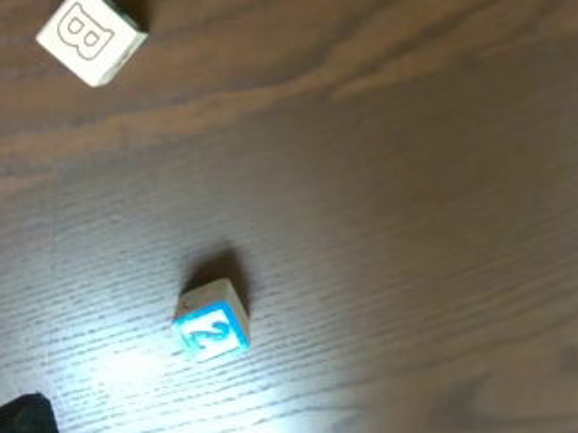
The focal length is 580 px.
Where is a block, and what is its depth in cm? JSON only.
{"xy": [92, 36], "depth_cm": 23.9}
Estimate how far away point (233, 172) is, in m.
0.29
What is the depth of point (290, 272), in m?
0.31
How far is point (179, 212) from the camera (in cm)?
29.5
